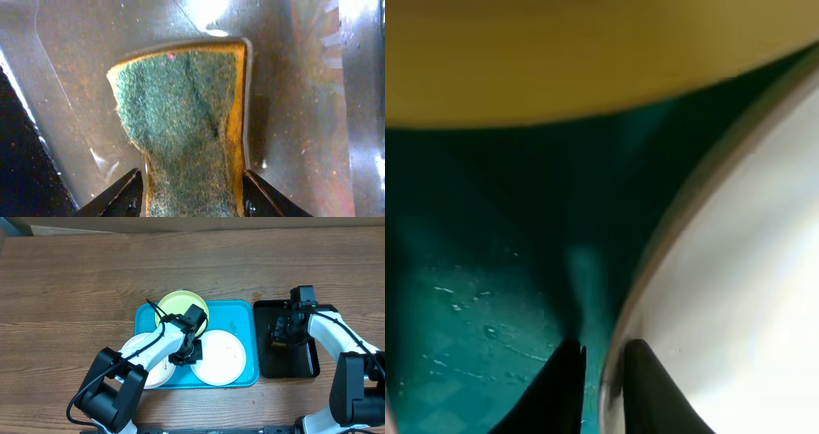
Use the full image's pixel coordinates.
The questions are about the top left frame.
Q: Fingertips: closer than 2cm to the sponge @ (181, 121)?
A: No
